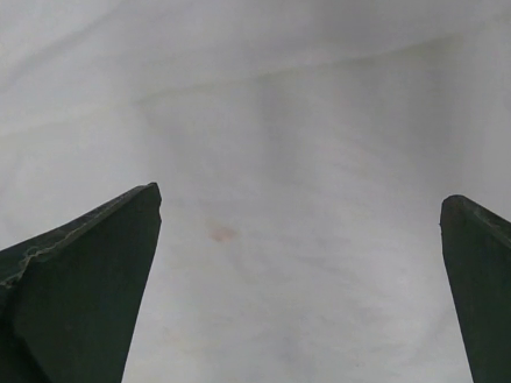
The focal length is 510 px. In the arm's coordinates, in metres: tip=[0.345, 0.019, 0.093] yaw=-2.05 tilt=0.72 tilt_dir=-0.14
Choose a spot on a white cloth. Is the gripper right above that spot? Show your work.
White cloth: pixel (327, 44)
Going straight down, the gripper lands at: (351, 149)
Offset right in the picture ≈ -0.011 m
Offset up in the picture ≈ 0.045 m
Picture right, in the arm's axes = (cos(yaw), sin(yaw)) = (cos(-2.05), sin(-2.05)) = (-0.461, -0.887)
Picture up, in the arm's axes = (-sin(yaw), cos(yaw)) = (0.887, -0.461)
Move = offset right · picture right + offset up · picture up = -0.011 · (-0.461, -0.887) + 0.045 · (0.887, -0.461) = (0.045, -0.011) m
Goal = tip + move = (0.345, 0.019) + (0.045, -0.011) = (0.390, 0.008) m
Length of the move = √(0.045² + (-0.011)²) = 0.046 m
Lined up (within 0.02 m)? 0.046 ≥ 0.02, so no
